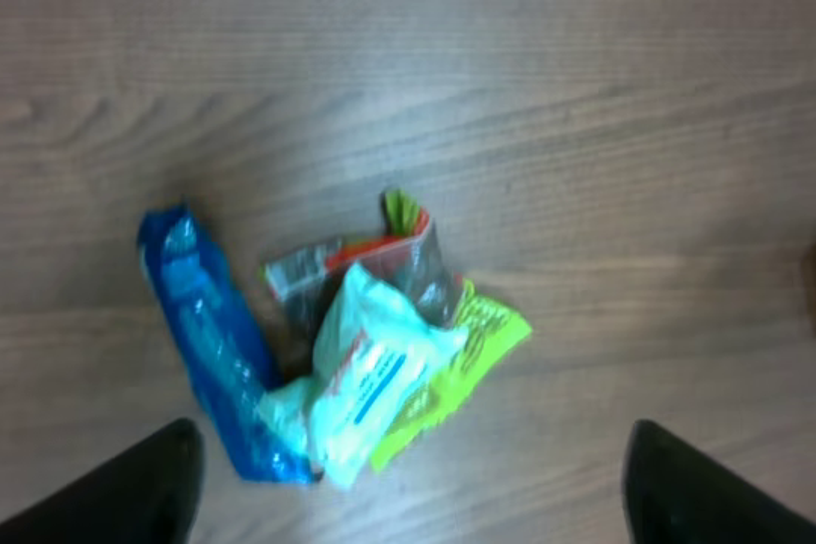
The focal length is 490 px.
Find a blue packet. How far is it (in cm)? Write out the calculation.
Pixel: (231, 369)
Opposite edges: (161, 212), (280, 481)
Apparent size = √((280 − 161)² + (481 − 212)²) = 294 px
Actual size ≈ 17.4 cm
Distance from the camera = focal length × actual size ÷ apparent size = 490 × 17.4 ÷ 294 = 29.0 cm
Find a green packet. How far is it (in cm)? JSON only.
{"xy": [500, 330], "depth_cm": 33.6}
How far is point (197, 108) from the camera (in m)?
0.29
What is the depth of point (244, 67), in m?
0.29
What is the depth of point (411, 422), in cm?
31.3
